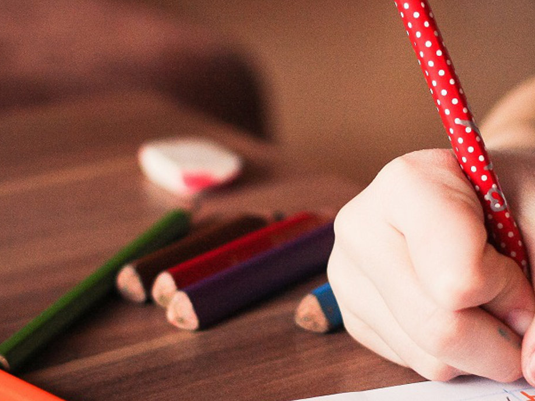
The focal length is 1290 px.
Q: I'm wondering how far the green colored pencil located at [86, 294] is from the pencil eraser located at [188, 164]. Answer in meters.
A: 0.093 m
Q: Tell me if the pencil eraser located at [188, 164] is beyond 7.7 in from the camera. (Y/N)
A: Y
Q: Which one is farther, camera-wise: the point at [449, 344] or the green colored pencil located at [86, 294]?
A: The green colored pencil located at [86, 294]
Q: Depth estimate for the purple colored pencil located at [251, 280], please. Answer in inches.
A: 12.9 in
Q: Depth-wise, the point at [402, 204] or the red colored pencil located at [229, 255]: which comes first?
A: The point at [402, 204]
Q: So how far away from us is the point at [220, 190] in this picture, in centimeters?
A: 40.8 cm
